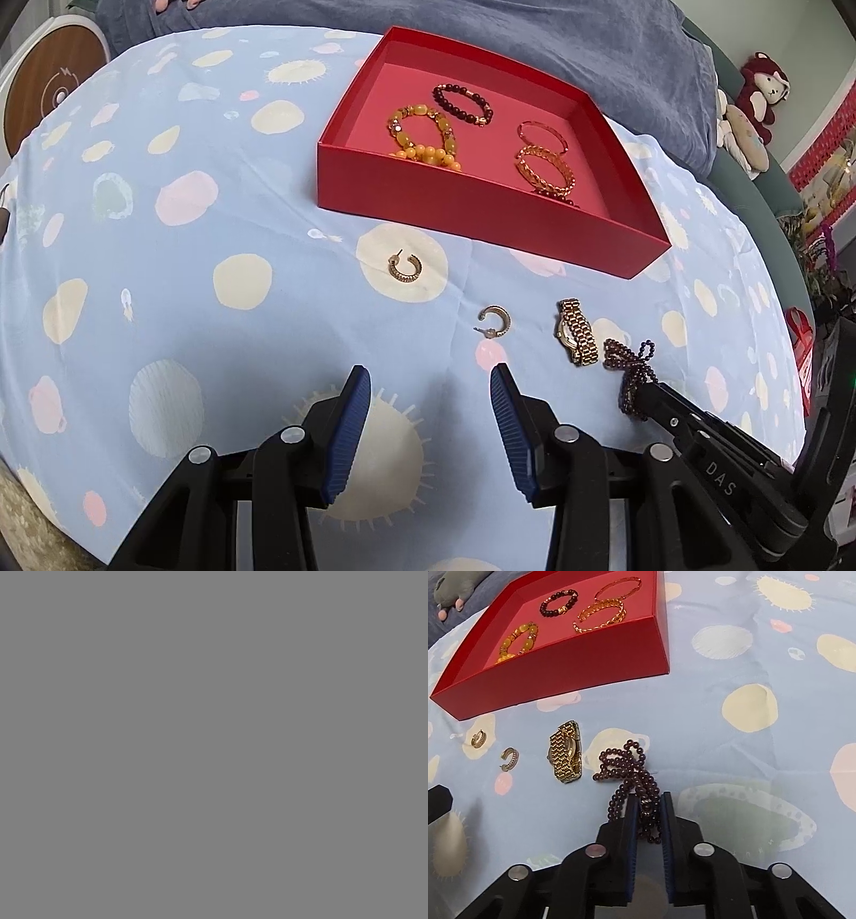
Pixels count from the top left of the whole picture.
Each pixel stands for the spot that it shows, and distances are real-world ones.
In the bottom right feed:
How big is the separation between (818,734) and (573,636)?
0.161 m

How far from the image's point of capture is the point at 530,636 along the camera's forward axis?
0.833 ft

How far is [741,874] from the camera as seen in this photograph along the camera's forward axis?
2.57 inches

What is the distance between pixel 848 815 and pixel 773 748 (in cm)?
5.9

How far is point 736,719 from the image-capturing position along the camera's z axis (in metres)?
0.142

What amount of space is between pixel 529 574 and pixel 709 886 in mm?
427

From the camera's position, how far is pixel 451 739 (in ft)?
0.720

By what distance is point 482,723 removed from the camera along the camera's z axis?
0.694 feet

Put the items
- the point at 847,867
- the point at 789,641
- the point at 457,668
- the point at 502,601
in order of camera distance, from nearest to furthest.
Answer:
the point at 847,867 → the point at 789,641 → the point at 457,668 → the point at 502,601

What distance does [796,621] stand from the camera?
16.9 centimetres

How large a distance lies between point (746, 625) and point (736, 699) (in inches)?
3.14

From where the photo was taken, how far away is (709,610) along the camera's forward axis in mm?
201

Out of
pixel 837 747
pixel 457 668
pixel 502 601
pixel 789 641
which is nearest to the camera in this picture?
pixel 837 747

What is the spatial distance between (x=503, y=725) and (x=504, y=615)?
0.719 feet

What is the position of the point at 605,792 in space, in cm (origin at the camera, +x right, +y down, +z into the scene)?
(-2.1, 2.7, 14.3)

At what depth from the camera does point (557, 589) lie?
32.1cm

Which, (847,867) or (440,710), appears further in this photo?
(440,710)

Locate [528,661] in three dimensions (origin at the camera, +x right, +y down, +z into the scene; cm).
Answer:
(-8.1, -5.9, 15.9)

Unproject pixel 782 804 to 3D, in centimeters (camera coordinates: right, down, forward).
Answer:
(7.2, 3.0, 11.2)

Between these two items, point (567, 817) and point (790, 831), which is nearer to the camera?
point (790, 831)

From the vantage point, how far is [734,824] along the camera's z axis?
0.115 metres

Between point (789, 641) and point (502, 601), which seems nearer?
point (789, 641)

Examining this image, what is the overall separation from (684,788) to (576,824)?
65 mm
